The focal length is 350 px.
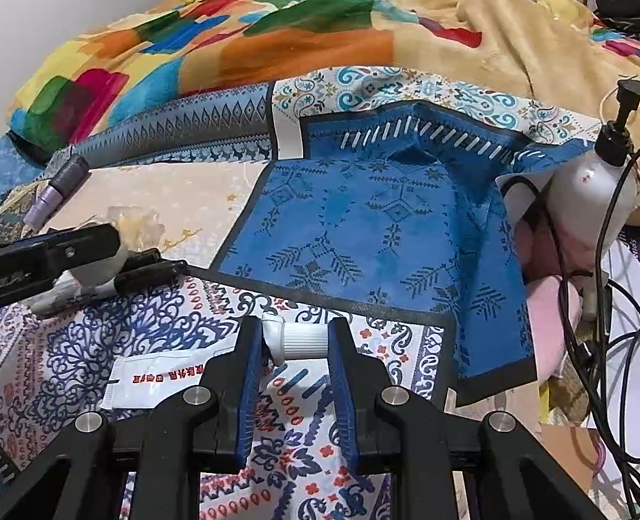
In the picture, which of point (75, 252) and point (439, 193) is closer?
point (75, 252)

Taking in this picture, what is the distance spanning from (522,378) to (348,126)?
0.748 feet

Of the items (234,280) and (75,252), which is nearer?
(75,252)

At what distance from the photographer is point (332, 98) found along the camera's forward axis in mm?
276

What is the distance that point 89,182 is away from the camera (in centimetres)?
28.1

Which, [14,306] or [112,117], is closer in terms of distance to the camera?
[14,306]

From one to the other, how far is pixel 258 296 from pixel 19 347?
182 millimetres

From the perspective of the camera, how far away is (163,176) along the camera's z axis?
0.260m

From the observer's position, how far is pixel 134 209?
22.8 cm

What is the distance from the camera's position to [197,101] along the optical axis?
12.84 inches

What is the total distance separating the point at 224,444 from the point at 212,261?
0.146m

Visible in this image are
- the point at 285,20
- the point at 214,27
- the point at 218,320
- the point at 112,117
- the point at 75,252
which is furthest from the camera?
the point at 214,27

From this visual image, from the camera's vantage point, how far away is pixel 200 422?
0.229ft

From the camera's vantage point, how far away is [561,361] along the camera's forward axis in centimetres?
19.6

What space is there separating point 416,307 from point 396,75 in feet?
0.673

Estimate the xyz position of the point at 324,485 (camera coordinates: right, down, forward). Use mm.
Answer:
(3, 90, 121)

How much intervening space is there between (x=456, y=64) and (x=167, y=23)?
0.648 m

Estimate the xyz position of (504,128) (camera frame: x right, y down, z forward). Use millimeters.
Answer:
(151, -103, 243)

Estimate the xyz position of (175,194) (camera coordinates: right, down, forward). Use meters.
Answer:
(-0.106, -0.048, 0.244)

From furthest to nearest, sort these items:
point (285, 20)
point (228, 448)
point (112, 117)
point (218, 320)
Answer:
1. point (112, 117)
2. point (285, 20)
3. point (218, 320)
4. point (228, 448)

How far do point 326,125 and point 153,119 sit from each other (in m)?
0.211

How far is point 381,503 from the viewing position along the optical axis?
11.3cm

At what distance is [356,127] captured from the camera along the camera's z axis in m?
0.279
